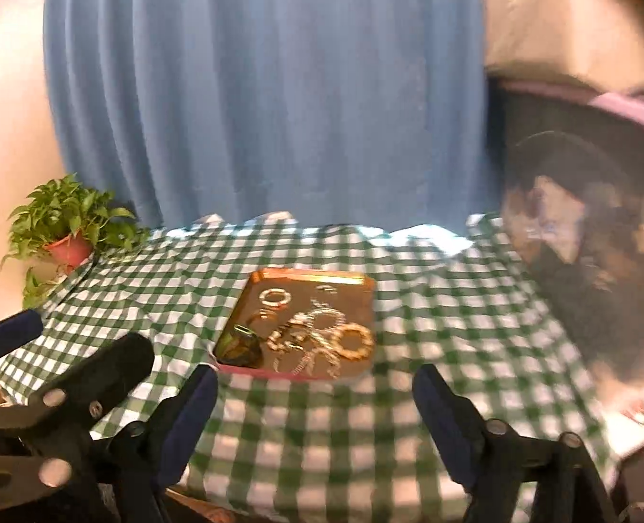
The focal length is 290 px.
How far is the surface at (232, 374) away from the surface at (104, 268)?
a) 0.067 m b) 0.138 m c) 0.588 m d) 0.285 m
c
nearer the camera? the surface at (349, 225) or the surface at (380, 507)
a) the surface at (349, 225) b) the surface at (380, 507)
b
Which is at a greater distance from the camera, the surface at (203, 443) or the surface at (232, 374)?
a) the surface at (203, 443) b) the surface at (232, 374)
b
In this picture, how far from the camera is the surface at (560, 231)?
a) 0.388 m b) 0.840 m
a
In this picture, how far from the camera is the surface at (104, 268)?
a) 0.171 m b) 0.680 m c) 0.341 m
b
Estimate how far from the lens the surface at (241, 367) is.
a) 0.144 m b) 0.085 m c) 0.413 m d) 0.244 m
c
